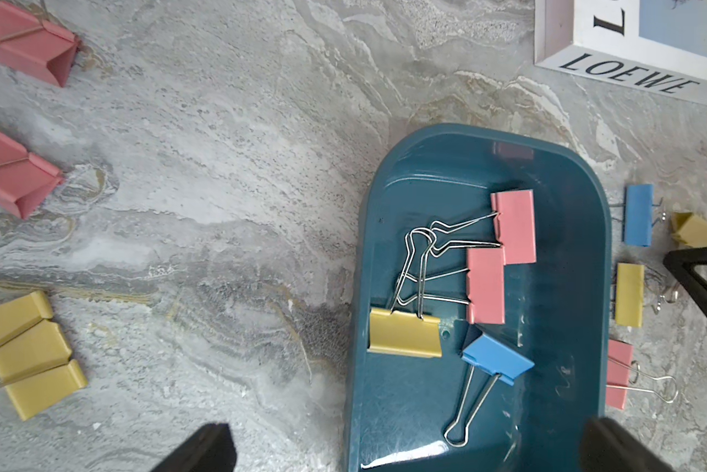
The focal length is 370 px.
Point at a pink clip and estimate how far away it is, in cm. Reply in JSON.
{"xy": [513, 203], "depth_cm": 26.4}
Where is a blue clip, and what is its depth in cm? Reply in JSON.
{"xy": [641, 191], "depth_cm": 32.1}
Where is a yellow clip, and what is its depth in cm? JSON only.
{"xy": [403, 334], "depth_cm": 24.0}
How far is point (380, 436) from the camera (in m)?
0.244
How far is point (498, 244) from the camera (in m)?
0.267
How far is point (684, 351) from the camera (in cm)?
36.4
